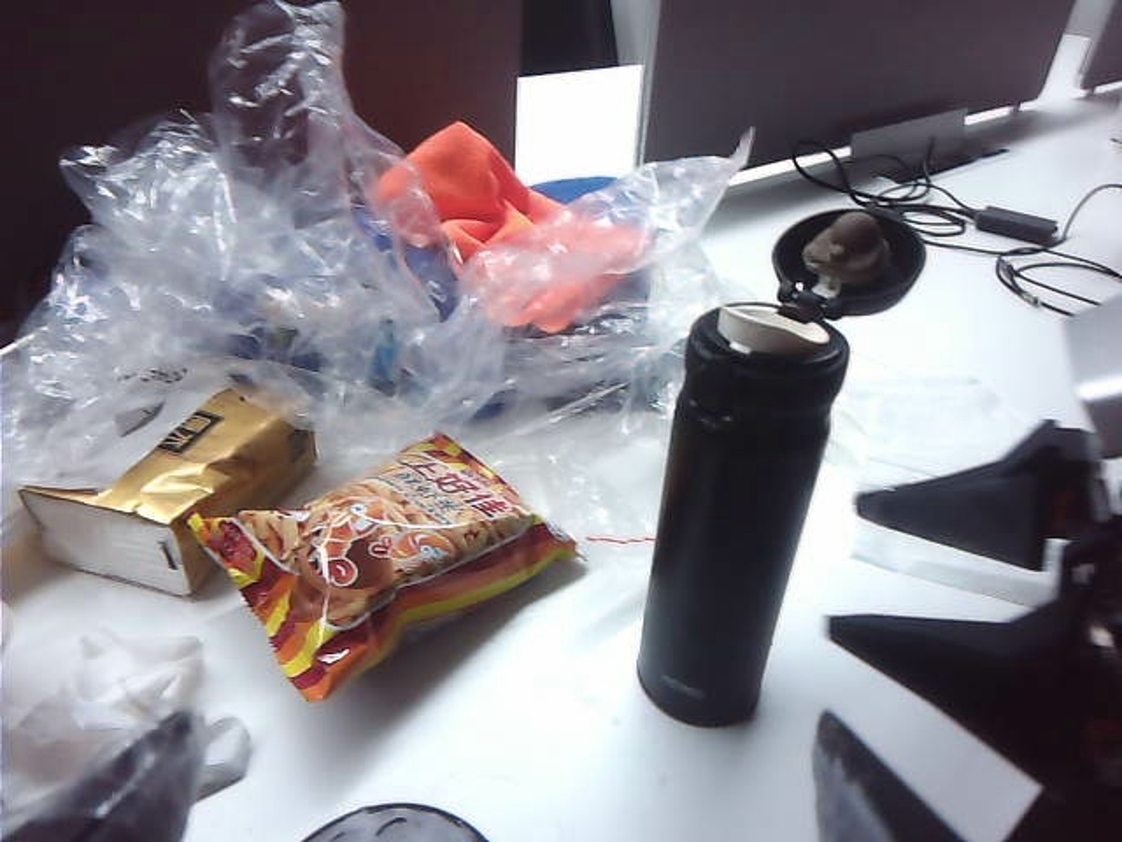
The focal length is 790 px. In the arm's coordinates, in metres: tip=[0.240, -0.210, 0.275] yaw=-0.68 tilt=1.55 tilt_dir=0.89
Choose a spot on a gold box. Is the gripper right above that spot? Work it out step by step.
Gold box: pixel (167, 483)
Where the gripper would land: below the picture
Gap right in the picture ≈ -0.217 m
Gap up in the picture ≈ 0.297 m
Picture right, in the arm's axes = (cos(yaw), sin(yaw)) = (cos(-0.68), sin(-0.68)) = (0.778, -0.629)
Picture up, in the arm's axes = (-sin(yaw), cos(yaw)) = (0.629, 0.778)
Move = gap right · picture right + gap up · picture up = -0.217 · (0.778, -0.629) + 0.297 · (0.629, 0.778) = (0.018, 0.368) m
Goal = tip + move = (0.240, -0.210) + (0.018, 0.368) = (0.258, 0.158) m
Length of the move = √(0.018² + 0.368²) = 0.368 m
Lined up (within 0.02 m)? 0.368 ≥ 0.02, so no
